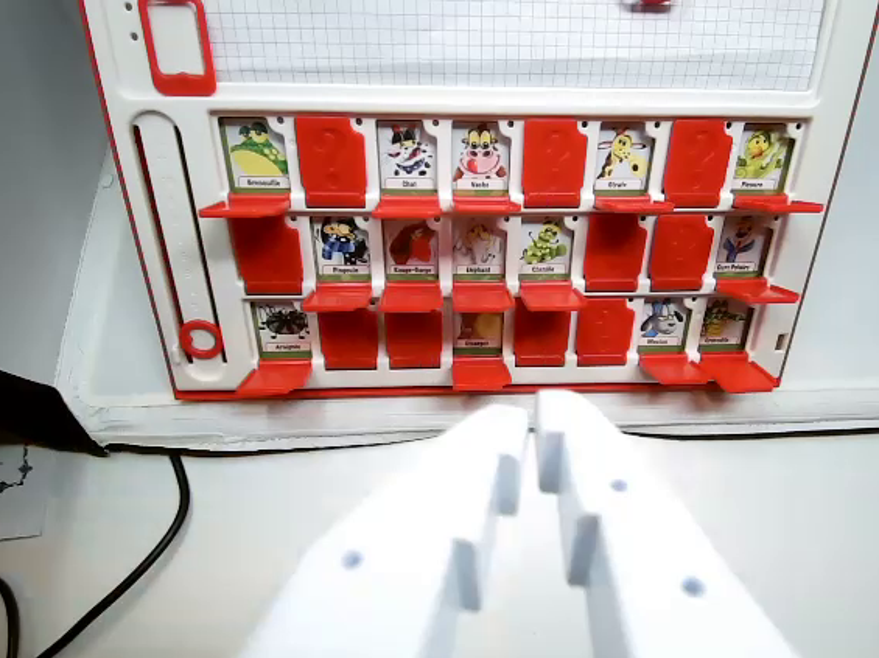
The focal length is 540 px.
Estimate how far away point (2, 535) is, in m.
0.256
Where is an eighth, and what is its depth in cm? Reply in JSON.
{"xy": [749, 246], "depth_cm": 26.2}
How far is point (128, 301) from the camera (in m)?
0.292
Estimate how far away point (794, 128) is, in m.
0.235
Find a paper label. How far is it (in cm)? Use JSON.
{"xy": [2, 486], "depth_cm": 26.4}
